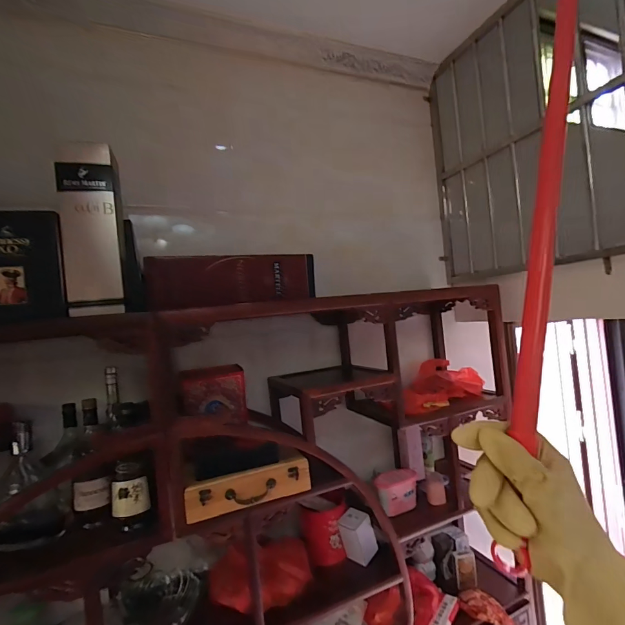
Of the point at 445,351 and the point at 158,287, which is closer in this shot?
the point at 158,287

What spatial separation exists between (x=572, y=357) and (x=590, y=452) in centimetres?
57.5

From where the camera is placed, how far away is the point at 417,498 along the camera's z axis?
3.841ft

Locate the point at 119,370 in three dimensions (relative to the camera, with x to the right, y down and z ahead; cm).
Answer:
(-51.7, 15.5, 97.7)

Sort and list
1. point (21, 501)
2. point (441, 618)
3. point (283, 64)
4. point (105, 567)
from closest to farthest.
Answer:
point (21, 501) < point (105, 567) < point (441, 618) < point (283, 64)

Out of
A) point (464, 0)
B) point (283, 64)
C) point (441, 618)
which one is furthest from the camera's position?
point (464, 0)

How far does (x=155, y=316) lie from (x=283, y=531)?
2.500ft

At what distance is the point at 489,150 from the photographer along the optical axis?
1.345 m

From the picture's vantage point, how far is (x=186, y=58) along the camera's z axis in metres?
1.363

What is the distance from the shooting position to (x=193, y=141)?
1560mm

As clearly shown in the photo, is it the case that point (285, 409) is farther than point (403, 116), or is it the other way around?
point (403, 116)

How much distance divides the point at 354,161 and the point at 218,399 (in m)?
1.328

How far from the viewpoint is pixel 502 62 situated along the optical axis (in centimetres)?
127.5

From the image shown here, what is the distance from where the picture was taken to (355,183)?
182.1 centimetres

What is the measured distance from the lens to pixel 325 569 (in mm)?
1083

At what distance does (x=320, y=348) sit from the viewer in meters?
1.489

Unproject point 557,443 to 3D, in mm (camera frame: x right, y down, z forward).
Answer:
(1585, 850, 2355)

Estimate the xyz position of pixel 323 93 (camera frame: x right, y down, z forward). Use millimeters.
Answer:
(47, -974, 1618)

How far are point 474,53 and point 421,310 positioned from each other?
3.260ft

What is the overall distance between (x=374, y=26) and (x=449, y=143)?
3.738 ft

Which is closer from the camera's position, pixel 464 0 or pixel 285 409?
pixel 285 409

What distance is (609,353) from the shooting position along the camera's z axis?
1965 mm

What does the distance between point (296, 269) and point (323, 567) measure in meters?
0.890
